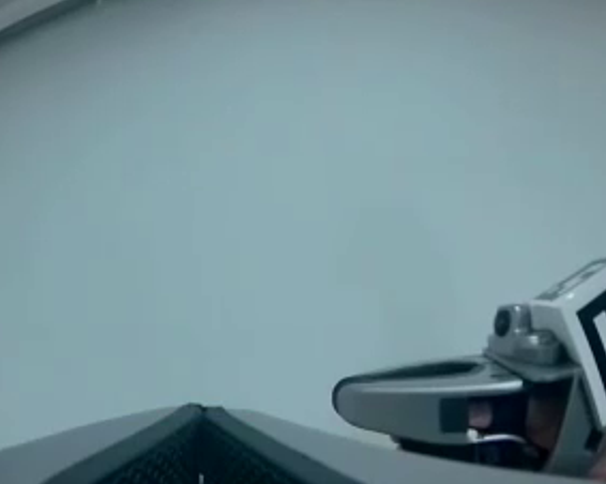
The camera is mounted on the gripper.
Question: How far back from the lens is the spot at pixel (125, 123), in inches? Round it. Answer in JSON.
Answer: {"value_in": 35}

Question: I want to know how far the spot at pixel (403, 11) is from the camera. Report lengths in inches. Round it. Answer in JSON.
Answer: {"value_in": 43}

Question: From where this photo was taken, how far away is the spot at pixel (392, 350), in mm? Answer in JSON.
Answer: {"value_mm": 797}

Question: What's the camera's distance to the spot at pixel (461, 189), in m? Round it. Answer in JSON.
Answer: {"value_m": 0.92}

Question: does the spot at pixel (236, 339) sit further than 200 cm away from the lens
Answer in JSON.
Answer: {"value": false}

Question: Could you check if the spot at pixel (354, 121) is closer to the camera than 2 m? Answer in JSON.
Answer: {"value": true}

